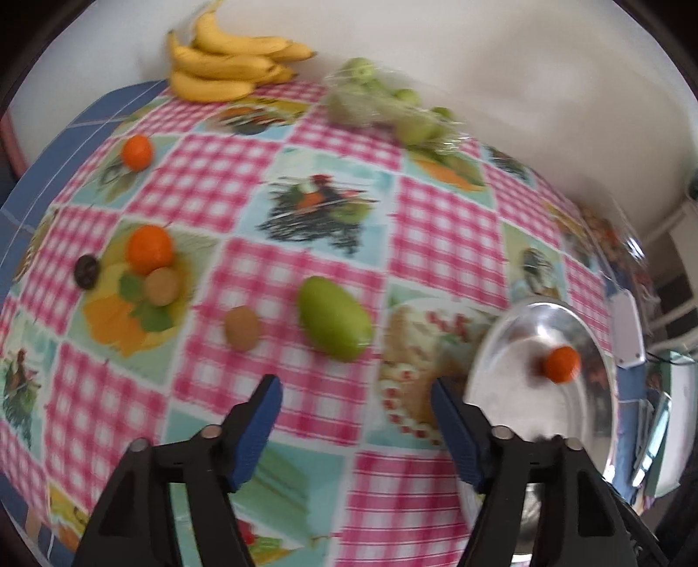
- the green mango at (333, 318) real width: 3.7 centimetres
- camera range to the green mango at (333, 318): 14.5 centimetres
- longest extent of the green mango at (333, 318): 5.2 centimetres
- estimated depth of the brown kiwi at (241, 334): 14.2 centimetres
